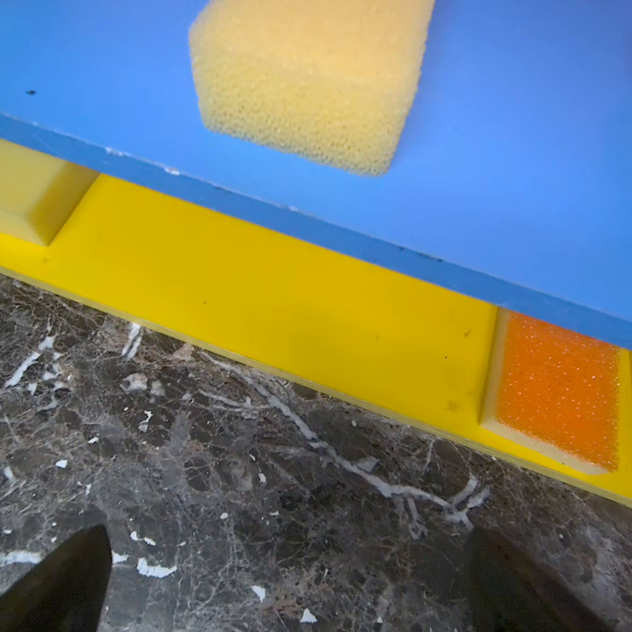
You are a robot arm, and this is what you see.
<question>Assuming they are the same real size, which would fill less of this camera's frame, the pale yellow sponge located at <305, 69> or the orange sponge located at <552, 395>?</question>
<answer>The orange sponge.</answer>
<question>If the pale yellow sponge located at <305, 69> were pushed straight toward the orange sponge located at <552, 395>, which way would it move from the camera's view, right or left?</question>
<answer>Right.</answer>
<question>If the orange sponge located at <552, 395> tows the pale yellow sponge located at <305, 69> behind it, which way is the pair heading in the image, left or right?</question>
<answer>Right.</answer>
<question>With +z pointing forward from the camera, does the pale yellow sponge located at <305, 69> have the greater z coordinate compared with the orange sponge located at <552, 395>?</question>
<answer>No.</answer>
